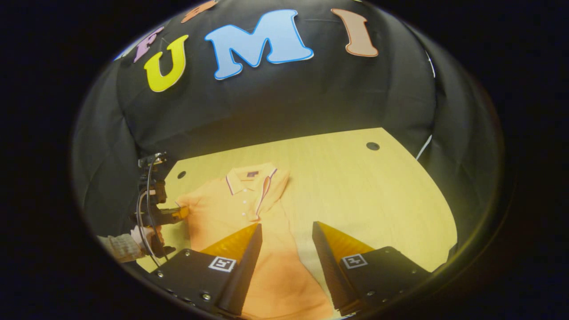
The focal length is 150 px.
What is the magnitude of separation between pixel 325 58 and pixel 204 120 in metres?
0.573

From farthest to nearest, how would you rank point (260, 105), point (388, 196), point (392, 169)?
point (260, 105), point (392, 169), point (388, 196)

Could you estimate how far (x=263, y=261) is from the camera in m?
0.227

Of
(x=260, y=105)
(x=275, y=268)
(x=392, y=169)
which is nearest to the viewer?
(x=275, y=268)

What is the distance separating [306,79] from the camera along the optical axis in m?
0.437

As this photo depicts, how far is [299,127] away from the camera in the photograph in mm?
601

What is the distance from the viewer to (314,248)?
238 mm

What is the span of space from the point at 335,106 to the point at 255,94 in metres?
0.325

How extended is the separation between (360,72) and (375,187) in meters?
0.492

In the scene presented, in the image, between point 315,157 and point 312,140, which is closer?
point 315,157

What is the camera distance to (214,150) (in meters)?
0.671

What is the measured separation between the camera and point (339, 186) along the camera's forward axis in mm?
372

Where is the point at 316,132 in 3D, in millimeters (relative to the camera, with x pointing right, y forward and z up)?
(142, 624, 159)

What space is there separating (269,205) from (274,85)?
0.459 meters

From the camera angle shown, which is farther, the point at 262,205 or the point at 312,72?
the point at 312,72

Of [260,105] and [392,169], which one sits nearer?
[392,169]

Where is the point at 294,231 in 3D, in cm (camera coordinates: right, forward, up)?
(2.2, 28.4, -17.2)

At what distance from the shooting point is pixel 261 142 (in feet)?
2.138

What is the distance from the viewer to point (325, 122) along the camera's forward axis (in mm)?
582

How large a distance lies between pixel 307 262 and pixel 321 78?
24.63 inches

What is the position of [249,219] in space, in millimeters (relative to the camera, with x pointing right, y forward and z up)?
(-89, 327, -161)

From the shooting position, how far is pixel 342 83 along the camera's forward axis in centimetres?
44.4

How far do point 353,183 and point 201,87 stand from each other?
675 mm
